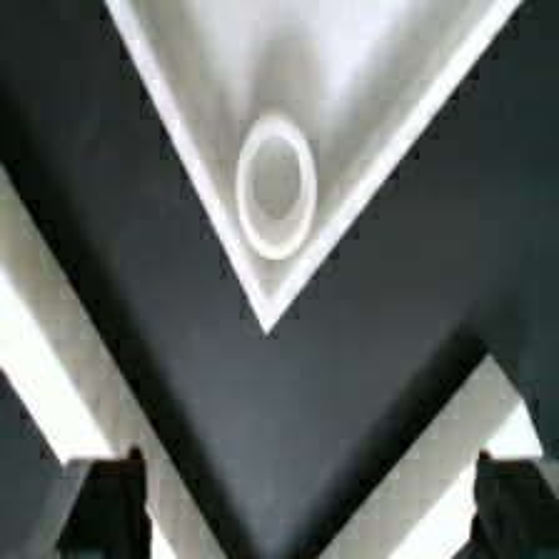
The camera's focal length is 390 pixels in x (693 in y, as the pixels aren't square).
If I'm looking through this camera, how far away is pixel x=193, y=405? About 7.9 in.
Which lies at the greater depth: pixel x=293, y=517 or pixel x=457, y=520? Pixel x=293, y=517.
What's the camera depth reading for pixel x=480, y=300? About 7.8 in.
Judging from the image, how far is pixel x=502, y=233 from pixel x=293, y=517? About 5.3 in.
